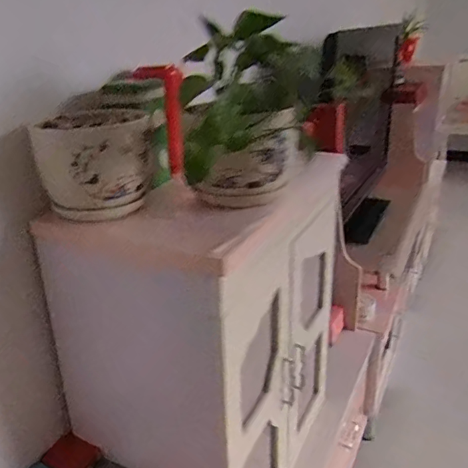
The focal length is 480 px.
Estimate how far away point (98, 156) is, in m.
0.641
